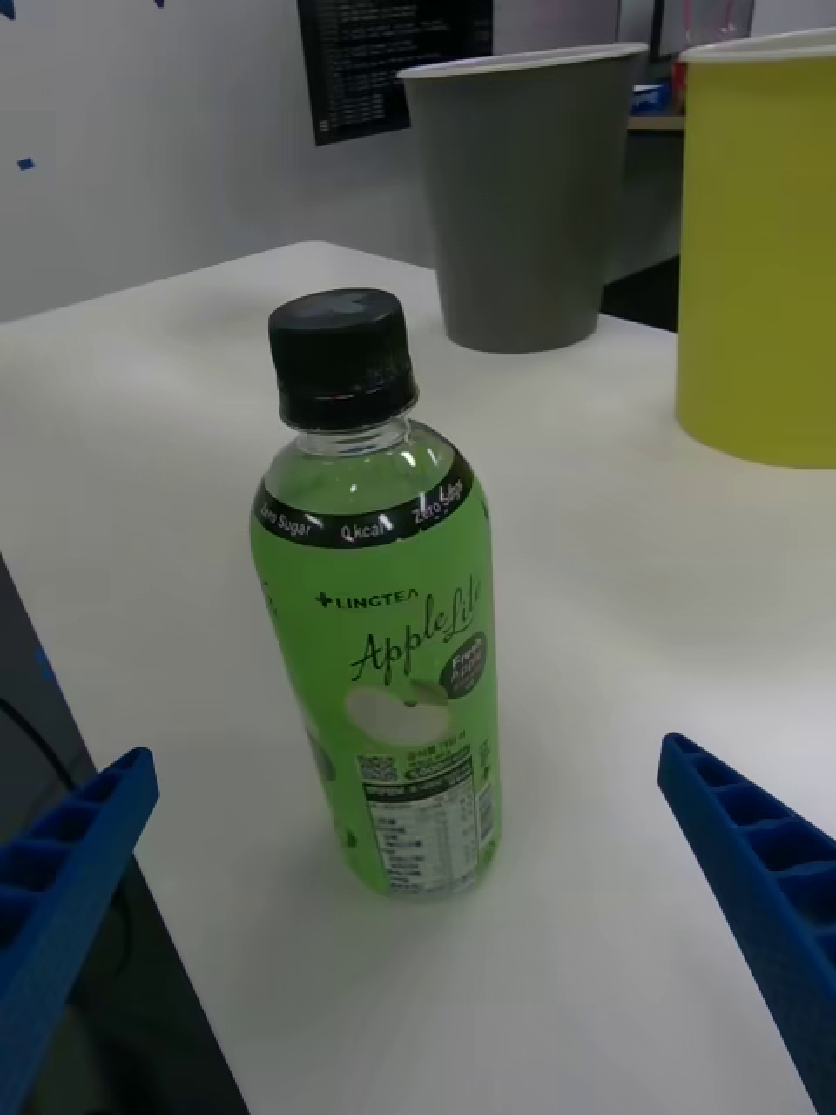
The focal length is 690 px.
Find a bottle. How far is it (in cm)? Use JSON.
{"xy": [385, 608], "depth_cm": 16.0}
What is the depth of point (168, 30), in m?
1.560
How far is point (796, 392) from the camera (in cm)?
41.7
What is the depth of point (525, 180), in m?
0.550
